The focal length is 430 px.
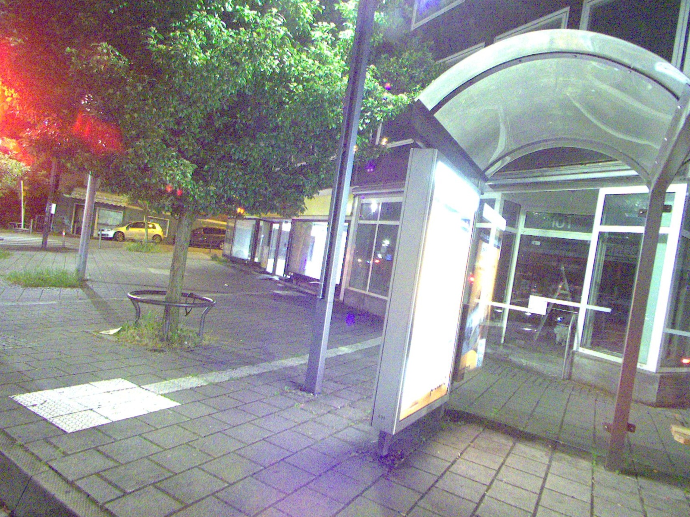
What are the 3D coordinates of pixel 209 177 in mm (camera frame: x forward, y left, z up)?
(5467, 1727, 997)

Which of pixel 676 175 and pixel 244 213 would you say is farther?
pixel 244 213

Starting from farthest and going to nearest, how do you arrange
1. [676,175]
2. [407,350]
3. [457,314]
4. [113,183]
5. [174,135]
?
[407,350] > [174,135] > [113,183] > [457,314] > [676,175]

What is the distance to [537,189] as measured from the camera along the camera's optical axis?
7.74 m

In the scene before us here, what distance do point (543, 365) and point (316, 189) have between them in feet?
15.5

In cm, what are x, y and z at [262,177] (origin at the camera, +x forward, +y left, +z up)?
(624, 120, 114)

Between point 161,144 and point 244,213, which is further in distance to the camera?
point 244,213

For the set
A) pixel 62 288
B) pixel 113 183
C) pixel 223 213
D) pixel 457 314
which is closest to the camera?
pixel 457 314

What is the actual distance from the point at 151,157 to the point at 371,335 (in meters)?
5.14

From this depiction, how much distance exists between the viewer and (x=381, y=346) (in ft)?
24.2

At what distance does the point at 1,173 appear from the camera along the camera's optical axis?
13.4m

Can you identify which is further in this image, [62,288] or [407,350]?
[62,288]

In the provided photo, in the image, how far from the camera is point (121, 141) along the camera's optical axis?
15.0ft

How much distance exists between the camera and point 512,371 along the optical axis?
22.1 feet

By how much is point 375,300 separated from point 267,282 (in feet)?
19.9

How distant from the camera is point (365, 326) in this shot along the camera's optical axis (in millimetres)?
9144

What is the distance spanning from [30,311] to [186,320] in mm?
2515

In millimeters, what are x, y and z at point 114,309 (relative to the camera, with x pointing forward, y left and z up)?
(7828, 4242, -915)

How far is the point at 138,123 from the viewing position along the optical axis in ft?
14.5

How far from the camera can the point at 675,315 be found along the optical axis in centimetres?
670

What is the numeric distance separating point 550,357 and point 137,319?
745 cm

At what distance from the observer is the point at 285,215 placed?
637 cm

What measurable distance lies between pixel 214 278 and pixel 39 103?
999 centimetres
